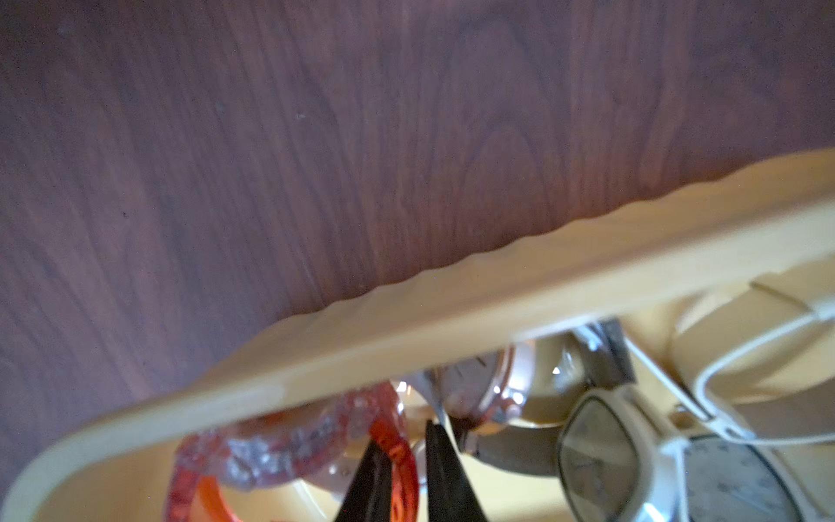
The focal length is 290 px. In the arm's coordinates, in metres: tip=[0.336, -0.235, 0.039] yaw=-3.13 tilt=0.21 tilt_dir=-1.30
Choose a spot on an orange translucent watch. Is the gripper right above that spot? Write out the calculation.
Orange translucent watch: pixel (397, 461)
Where the gripper would land: (413, 430)
Gap right in the picture ≈ -0.003 m
Gap up in the picture ≈ 0.002 m
Picture right, in the arm's axes = (cos(yaw), sin(yaw)) = (cos(-3.13), sin(-3.13)) = (-1.000, -0.012)
Picture up, in the arm's axes = (-sin(yaw), cos(yaw)) = (0.012, -1.000)
Move = gap right × picture right + gap up × picture up = -0.003 × (-1.000, -0.012) + 0.002 × (0.012, -1.000) = (0.003, -0.002) m
New position = tip + move = (0.336, -0.235) + (0.003, -0.002) = (0.339, -0.237) m
Distance to move = √(0.003² + (-0.002)²) = 0.004 m
Lined up (within 0.02 m)? 0.004 < 0.02, so yes
